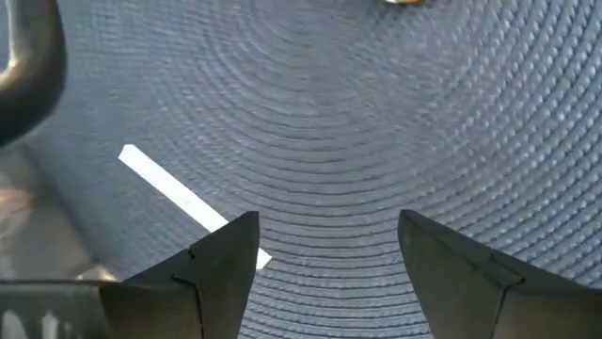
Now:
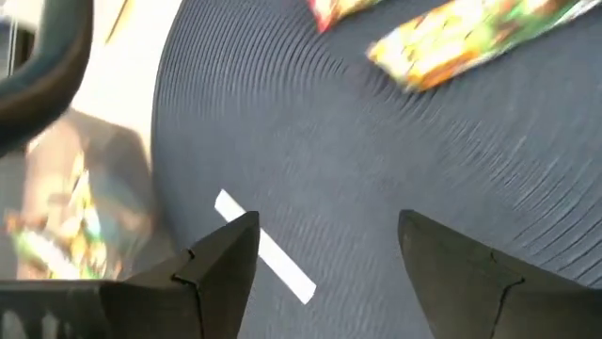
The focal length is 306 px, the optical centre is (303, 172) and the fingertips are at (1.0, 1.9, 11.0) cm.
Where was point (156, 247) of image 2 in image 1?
[42, 226]
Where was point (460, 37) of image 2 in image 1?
out of view
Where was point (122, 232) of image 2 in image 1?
out of view
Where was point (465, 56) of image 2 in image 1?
out of view
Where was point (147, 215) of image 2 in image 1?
[15, 189]
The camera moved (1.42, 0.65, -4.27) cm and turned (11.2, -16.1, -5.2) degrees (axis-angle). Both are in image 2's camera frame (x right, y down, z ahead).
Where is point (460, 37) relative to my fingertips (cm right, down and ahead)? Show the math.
Match in image 1: out of view, so can't triangulate
Estimated depth: about 14.7 cm
Right of the camera: about 7.7 cm
Down from the camera: about -6.6 cm
Offset = (right, down, depth) - fingertips = (7.7, -6.6, 14.7) - (1.0, 1.9, 11.0) = (6.7, -8.5, 3.7) cm
If I closed now, would that point be between the fingertips? no
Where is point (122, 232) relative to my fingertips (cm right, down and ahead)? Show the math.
Match in image 1: out of view, so can't triangulate
Estimated depth: about 23.2 cm
Right of the camera = (x - centre x) * depth / focal length = (122 - 303) * 23.2 / 306 = -13.7 cm
Down from the camera = (y - centre y) * depth / focal length = (232 - 172) * 23.2 / 306 = 4.5 cm
Offset = (right, down, depth) - fingertips = (-13.7, 4.5, 23.2) - (1.0, 1.9, 11.0) = (-14.7, 2.6, 12.2) cm
If I closed now, would that point be between the fingertips? no
